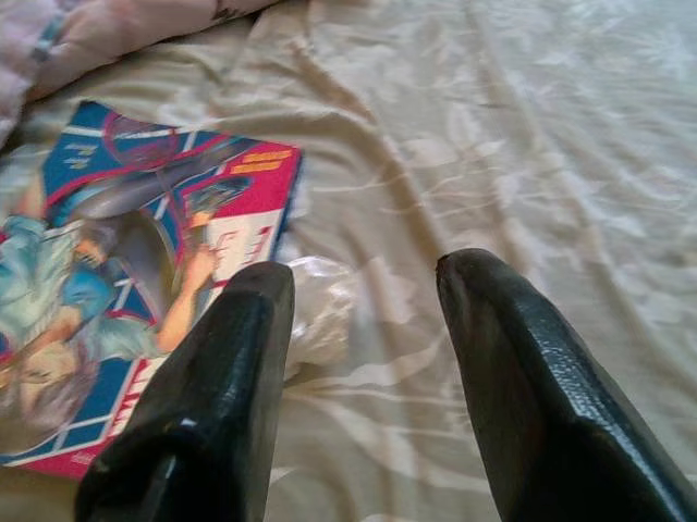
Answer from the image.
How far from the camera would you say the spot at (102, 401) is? Depth: 0.205 m.
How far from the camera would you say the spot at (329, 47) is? Depth: 0.357 m.
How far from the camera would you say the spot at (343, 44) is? Depth: 0.361 m.
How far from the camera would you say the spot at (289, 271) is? Depth: 0.108 m.
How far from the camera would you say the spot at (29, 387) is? Depth: 0.205 m.
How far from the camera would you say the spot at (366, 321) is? Depth: 0.246 m.
